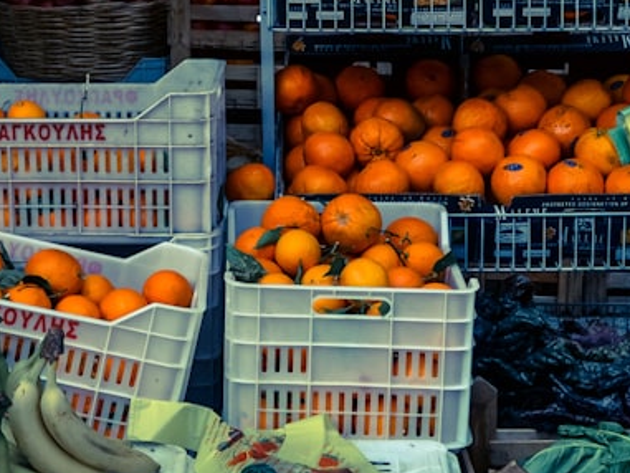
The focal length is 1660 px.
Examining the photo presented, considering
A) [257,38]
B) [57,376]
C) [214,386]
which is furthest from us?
[257,38]

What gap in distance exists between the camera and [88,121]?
449 centimetres

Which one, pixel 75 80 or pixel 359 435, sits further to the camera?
pixel 75 80

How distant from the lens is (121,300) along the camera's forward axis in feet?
13.4

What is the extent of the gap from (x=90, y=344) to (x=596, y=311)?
285 cm

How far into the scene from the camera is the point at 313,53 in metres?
5.65

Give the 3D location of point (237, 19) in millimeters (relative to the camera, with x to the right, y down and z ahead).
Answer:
(-283, -793, 6041)

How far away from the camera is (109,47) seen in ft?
20.5

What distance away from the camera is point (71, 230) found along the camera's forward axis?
458cm

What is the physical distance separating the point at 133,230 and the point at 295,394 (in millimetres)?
852

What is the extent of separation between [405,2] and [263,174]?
0.67 m

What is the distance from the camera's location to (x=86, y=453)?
11.9 ft

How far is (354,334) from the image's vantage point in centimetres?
395

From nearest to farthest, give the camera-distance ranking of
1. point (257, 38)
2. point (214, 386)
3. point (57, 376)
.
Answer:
point (57, 376)
point (214, 386)
point (257, 38)

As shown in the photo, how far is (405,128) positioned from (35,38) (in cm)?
177

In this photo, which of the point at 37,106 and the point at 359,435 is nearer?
the point at 359,435

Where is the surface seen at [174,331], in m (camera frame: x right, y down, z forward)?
(-0.34, 0.23, 3.96)

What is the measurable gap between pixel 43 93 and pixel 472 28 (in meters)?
1.29

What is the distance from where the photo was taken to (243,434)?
3.81 m

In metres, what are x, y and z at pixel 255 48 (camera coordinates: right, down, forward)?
(-0.22, -0.69, 6.07)

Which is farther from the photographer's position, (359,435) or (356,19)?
(356,19)

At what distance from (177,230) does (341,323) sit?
2.68 ft

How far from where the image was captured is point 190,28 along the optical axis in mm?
6076
